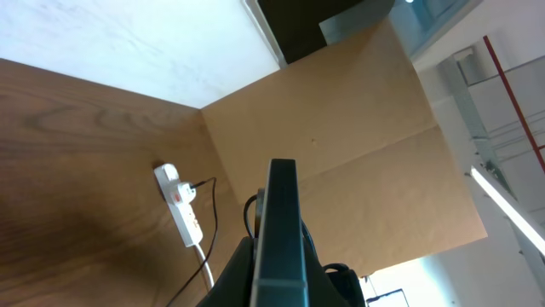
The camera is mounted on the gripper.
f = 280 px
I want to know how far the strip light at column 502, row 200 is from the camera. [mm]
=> 2615 millimeters.
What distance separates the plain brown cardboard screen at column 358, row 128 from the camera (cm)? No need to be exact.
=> 97 centimeters.
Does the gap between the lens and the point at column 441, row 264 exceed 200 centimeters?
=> Yes.
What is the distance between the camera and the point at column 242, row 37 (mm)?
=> 669 millimeters.
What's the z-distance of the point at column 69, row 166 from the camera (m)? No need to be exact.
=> 0.45 meters.
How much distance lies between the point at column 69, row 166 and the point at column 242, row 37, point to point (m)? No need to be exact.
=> 0.45 meters.
